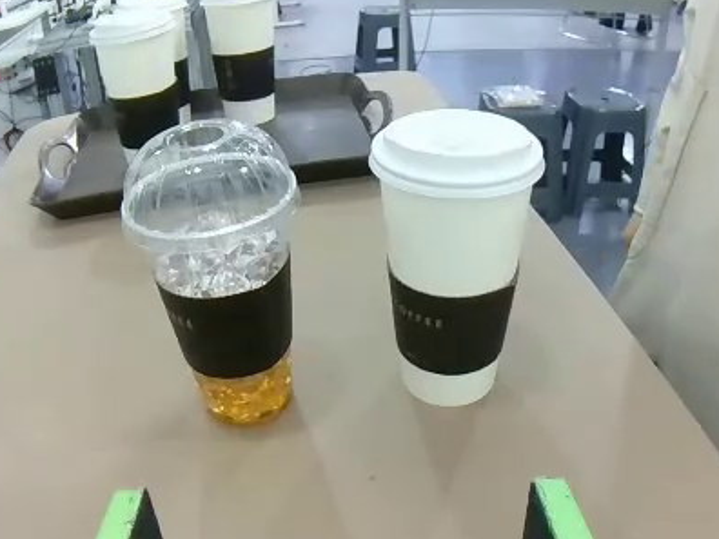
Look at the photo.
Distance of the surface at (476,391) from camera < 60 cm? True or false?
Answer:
True
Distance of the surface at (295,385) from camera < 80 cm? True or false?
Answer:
True
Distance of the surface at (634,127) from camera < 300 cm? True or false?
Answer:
True
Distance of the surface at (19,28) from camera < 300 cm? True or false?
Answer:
True
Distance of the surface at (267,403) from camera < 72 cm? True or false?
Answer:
True
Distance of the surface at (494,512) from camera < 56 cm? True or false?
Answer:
True
